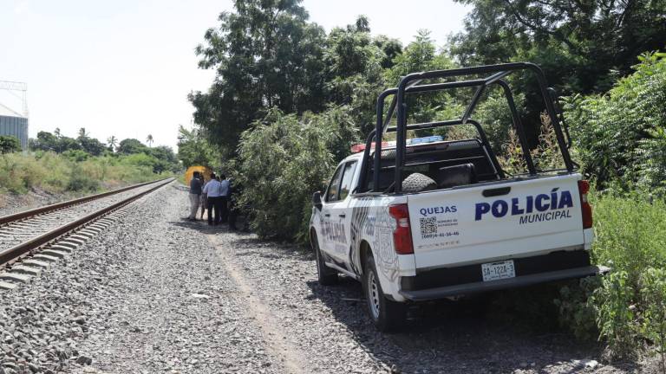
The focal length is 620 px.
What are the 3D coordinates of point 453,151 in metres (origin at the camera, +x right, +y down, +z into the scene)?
(1.54, -0.46, 7.98)

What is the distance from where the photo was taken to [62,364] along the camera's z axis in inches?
219

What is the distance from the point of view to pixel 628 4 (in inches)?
894

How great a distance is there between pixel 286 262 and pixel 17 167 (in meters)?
26.9

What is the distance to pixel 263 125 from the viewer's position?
1795 centimetres

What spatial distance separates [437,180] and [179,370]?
3.84 meters

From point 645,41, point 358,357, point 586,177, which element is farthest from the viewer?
point 645,41

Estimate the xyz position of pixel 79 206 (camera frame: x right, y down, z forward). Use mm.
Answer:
(-10184, 783, 25094)

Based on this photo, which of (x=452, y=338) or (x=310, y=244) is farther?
(x=310, y=244)

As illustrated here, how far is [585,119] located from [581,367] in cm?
695

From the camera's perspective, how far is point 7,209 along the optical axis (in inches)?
962

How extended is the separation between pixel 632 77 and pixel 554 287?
6094mm

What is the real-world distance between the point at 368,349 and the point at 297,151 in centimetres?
1028

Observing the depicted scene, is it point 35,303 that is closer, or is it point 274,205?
point 35,303

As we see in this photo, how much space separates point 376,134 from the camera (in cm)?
637

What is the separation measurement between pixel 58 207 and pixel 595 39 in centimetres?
2035

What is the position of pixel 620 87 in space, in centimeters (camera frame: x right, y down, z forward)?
(492, -172, 1070)

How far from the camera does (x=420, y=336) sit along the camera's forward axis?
21.0ft

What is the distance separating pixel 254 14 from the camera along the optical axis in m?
28.0

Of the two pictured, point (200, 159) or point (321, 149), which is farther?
point (200, 159)

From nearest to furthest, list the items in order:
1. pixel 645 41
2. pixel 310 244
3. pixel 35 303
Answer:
1. pixel 35 303
2. pixel 310 244
3. pixel 645 41

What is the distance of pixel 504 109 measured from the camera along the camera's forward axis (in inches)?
643

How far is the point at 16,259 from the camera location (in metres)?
10.4
